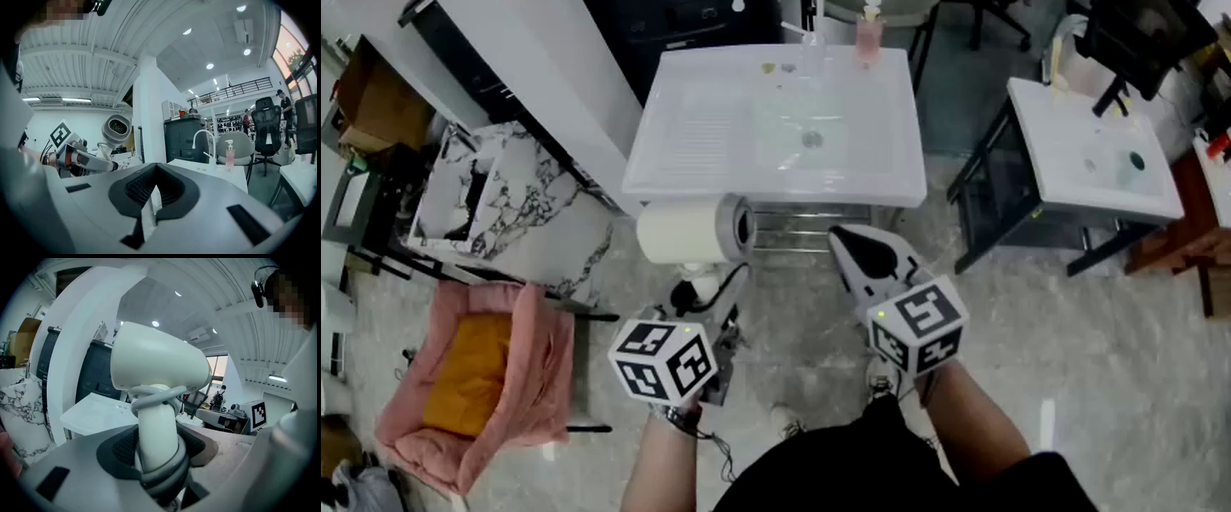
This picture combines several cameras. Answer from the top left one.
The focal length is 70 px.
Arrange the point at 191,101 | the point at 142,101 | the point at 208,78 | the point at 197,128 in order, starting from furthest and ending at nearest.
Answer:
the point at 191,101 → the point at 208,78 → the point at 142,101 → the point at 197,128

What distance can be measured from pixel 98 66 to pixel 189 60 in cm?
431.8

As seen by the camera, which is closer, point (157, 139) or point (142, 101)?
point (157, 139)

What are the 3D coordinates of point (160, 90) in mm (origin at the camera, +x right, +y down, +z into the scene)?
(34, -574, 1169)

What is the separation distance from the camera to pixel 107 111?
12.294ft

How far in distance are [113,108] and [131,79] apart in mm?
2482

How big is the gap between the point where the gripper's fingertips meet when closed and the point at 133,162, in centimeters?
114.1

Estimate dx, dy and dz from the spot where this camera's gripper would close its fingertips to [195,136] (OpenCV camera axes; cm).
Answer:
(36.0, 5.6, 56.5)

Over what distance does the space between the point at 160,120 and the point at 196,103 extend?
19.515 feet

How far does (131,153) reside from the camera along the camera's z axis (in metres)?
1.26

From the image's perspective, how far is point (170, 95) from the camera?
2.91 m

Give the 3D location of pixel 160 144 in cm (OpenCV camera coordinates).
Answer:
(3.6, 26.8, 101.9)

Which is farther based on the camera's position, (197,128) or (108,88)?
(108,88)

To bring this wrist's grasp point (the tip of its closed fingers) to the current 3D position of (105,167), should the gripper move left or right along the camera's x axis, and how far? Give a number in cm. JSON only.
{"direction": "left", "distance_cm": 11.9}

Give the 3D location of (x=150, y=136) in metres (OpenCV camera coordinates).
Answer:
(-0.099, 0.150, 0.934)

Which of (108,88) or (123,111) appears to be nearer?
(108,88)

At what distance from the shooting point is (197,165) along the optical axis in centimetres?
63.6

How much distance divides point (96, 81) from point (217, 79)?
7.10 metres

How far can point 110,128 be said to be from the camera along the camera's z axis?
0.483 ft

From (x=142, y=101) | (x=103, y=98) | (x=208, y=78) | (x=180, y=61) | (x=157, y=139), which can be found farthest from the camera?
(x=208, y=78)

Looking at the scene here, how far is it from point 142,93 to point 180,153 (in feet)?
3.44

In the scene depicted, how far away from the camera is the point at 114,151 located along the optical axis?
1.61m

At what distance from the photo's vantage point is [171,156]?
1.05m

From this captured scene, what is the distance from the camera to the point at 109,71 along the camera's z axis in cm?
165.0

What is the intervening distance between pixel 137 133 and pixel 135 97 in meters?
0.98

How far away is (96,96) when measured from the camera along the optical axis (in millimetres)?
2662

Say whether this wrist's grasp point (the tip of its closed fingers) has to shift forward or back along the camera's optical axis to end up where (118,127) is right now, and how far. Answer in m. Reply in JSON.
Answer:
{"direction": "forward", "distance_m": 0.060}
